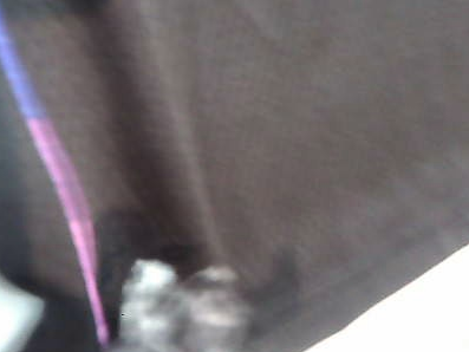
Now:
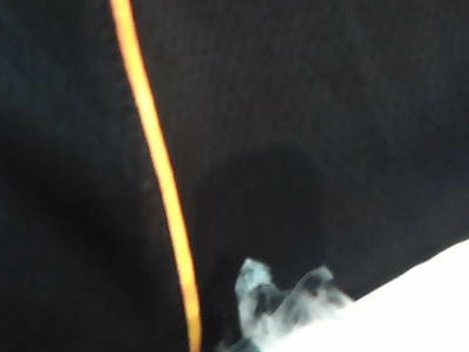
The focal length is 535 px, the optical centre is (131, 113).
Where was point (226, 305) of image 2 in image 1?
moved
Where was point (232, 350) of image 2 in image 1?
on the gripper
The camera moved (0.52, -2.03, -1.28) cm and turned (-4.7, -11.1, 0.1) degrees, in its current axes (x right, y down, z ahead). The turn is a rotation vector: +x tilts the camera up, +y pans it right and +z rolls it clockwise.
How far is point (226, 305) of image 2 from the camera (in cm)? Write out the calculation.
Same point in image 1: it moved, so can't triangulate
Depth ≈ 12.0 cm
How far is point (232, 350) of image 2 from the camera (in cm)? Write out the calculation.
Same point in image 1: it moves with the camera, so can't triangulate
Depth ≈ 8.5 cm
